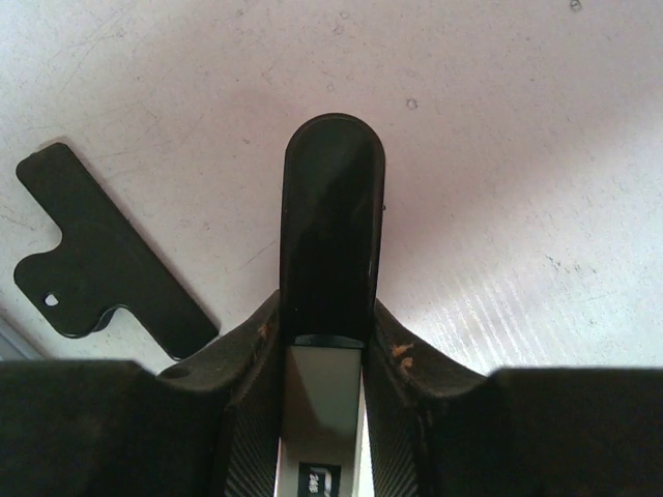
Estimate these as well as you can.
Which is the more faraway one, the spot at <387, 123> or the spot at <340, 402>?
spot at <387, 123>
Tell me how far into the scene the spot at <320, 227> sits, measured from the camera. I need it in cm. Just the number.
11.3
Is the spot at <337, 316> nearer the camera than the spot at <491, 148>, or is it the reverse?
spot at <337, 316>
